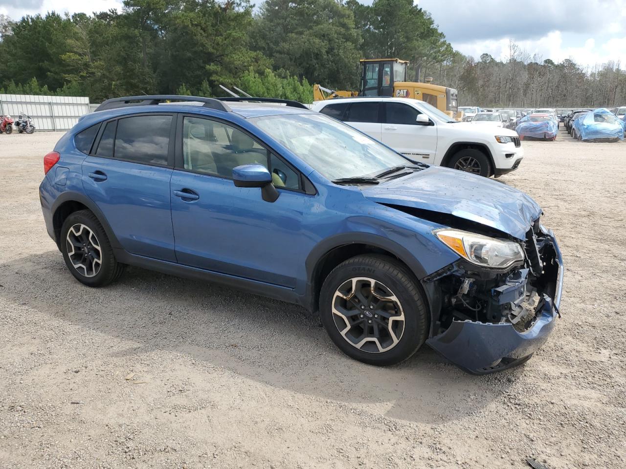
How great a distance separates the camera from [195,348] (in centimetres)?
371

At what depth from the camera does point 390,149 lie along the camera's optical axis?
483 cm

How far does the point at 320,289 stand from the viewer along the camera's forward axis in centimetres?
363

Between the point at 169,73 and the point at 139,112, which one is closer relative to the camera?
the point at 139,112

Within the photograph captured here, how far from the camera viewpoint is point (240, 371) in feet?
11.2

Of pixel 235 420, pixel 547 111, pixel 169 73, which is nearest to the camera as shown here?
pixel 235 420

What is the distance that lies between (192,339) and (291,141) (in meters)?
1.64

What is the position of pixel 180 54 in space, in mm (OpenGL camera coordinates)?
(-12241, 16675, -48156)

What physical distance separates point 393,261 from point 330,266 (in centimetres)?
54

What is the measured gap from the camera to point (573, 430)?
278 cm

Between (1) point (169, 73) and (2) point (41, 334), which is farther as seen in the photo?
(1) point (169, 73)

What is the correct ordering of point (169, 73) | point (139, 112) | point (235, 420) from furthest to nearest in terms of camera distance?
point (169, 73), point (139, 112), point (235, 420)

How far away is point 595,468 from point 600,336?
5.28 ft

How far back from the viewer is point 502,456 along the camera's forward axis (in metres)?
2.59

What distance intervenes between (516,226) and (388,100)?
837 cm

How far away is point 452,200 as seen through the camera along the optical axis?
3.41m

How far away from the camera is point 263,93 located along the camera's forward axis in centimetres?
3716

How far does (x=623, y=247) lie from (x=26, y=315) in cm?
633

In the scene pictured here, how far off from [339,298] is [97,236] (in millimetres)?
2449

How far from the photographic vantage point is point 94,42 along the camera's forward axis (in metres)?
53.0

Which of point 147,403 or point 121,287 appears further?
point 121,287

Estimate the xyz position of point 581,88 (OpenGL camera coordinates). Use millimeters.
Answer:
(37916, 20634, -73562)

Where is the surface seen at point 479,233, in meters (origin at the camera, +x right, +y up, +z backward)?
(1.02, 0.00, -3.18)
